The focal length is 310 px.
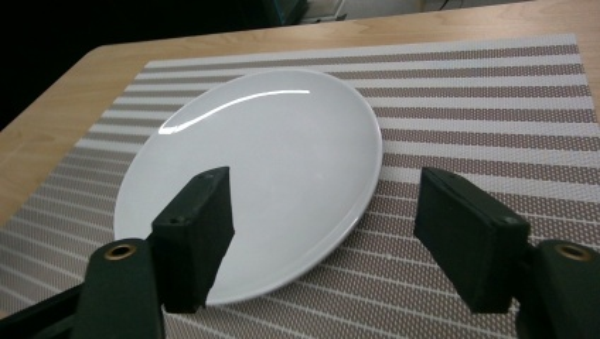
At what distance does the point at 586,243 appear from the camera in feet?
0.48

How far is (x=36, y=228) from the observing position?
270mm

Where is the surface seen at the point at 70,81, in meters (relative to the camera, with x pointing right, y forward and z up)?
(-0.338, 0.449, 0.130)

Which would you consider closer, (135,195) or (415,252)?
(415,252)

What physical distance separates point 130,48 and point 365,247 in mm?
464

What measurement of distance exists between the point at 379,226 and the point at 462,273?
0.334ft

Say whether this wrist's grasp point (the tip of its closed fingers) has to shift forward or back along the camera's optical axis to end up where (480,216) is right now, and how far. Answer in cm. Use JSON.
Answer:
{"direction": "back", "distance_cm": 4.0}

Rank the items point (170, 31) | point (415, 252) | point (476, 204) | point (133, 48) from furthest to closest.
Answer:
point (170, 31)
point (133, 48)
point (415, 252)
point (476, 204)

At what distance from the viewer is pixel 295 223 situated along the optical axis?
191 millimetres

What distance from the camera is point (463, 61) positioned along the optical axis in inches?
9.61

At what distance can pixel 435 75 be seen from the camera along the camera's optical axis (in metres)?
0.24

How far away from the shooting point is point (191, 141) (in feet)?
0.89

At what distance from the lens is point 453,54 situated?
0.829 feet

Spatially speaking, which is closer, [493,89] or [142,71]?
[493,89]

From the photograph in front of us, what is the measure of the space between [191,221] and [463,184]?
0.07 metres

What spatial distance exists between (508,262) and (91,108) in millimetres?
446

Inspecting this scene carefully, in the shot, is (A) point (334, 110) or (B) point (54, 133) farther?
(B) point (54, 133)

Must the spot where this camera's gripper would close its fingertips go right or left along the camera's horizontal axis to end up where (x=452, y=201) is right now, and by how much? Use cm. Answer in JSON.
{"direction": "right", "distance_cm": 3.3}

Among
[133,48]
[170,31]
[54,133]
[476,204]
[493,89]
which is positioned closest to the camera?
[476,204]

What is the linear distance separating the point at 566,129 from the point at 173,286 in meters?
0.23

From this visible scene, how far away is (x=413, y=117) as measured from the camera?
224mm

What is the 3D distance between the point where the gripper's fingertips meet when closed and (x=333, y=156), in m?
0.10

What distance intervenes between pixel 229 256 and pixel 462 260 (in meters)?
0.14

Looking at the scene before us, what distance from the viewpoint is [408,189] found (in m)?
0.19

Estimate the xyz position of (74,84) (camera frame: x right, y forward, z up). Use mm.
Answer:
(-323, 438, 122)

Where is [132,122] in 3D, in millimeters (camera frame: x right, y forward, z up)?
(-180, 330, 51)

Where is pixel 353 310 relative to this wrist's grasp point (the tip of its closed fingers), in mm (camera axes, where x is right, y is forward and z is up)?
(19, 46, -66)
